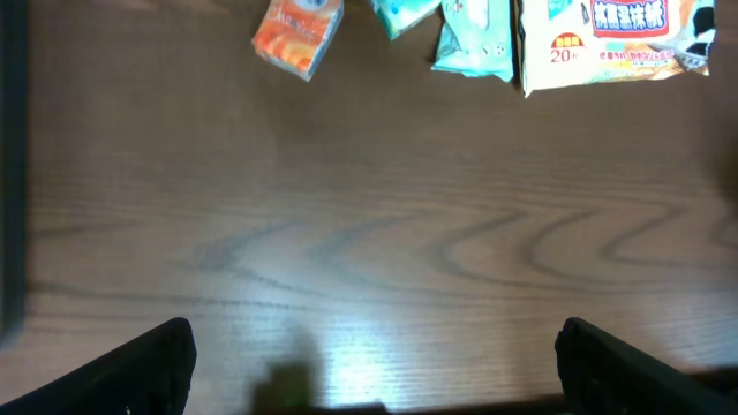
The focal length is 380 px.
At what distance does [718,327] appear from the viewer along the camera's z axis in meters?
0.431

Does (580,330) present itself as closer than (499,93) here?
Yes

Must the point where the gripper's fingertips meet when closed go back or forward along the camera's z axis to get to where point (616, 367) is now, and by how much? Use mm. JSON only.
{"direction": "back", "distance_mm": 26}

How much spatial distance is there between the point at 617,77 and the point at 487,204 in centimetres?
17.6

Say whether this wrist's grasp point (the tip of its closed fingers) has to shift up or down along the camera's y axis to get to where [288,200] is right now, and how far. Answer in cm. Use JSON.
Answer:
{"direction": "up", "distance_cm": 4.1}

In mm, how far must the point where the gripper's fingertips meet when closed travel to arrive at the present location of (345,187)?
262

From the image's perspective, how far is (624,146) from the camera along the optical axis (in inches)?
15.56

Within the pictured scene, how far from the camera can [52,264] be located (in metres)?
0.313

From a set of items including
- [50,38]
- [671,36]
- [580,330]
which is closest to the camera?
[580,330]

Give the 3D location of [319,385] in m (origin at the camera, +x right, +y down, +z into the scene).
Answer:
(-0.050, 0.171, 0.359)

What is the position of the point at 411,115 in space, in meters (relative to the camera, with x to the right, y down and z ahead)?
(0.037, -0.088, 0.356)

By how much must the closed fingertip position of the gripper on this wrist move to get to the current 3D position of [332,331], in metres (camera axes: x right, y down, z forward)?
(-0.037, 0.084, 0.262)

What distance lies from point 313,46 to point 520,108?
210 mm

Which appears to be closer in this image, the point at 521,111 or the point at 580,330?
the point at 580,330

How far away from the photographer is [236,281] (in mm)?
340

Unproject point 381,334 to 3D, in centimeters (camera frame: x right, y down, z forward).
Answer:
(0.9, 12.4, 36.5)

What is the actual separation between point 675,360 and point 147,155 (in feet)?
1.947

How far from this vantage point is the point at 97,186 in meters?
0.315

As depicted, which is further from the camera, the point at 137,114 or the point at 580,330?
the point at 137,114

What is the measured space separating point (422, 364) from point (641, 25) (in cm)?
39.0

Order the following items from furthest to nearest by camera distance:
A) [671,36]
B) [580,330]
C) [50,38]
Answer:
[671,36] > [50,38] > [580,330]

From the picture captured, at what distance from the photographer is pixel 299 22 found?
12.09 inches

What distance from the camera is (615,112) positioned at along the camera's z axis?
0.391 m

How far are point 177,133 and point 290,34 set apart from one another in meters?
0.129

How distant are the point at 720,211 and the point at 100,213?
635 millimetres

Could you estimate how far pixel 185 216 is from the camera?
0.328 metres

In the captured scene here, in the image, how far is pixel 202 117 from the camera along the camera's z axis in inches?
12.82
